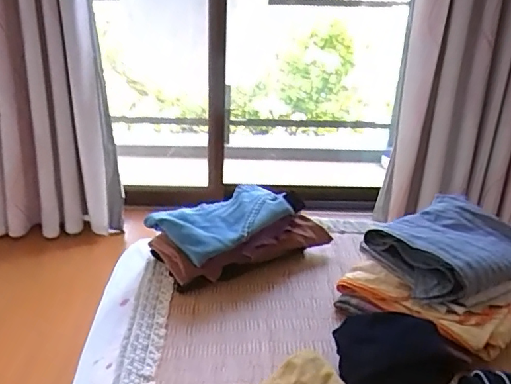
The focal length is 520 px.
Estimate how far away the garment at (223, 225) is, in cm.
99.1
